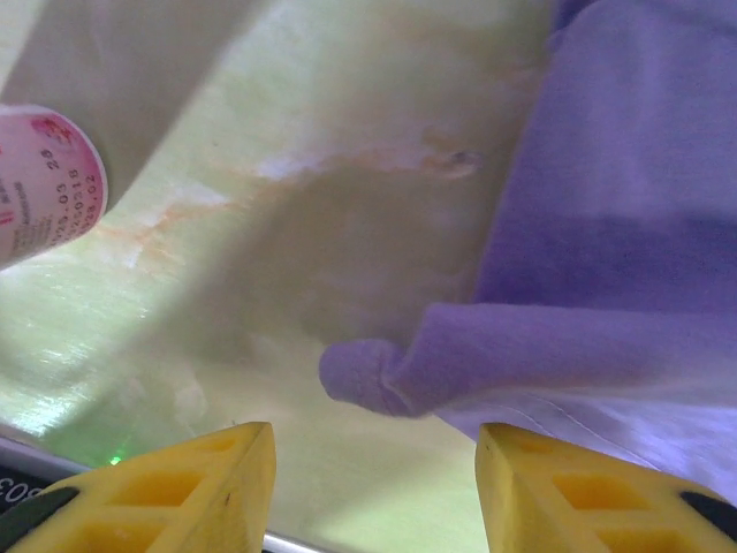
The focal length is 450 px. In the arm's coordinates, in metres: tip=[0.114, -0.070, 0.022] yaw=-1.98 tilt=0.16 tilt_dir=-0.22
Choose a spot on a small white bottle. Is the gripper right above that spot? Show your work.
Small white bottle: at (52, 172)
Spot straight below the gripper: (375, 395)
Offset right in the picture ≈ -0.056 m
Offset up in the picture ≈ 0.051 m
Picture right, in the arm's axes = (cos(yaw), sin(yaw)) = (cos(-1.98), sin(-1.98)) = (-0.398, -0.917)
Picture up, in the arm's axes = (-sin(yaw), cos(yaw)) = (0.917, -0.398)
Move = offset right × picture right + offset up × picture up = -0.056 × (-0.398, -0.917) + 0.051 × (0.917, -0.398) = (0.069, 0.031) m
New position = tip + move = (0.114, -0.070) + (0.069, 0.031) = (0.183, -0.039) m
Length of the move = √(0.069² + 0.031²) = 0.076 m
Lined up (within 0.02 m)? 0.076 ≥ 0.02, so no
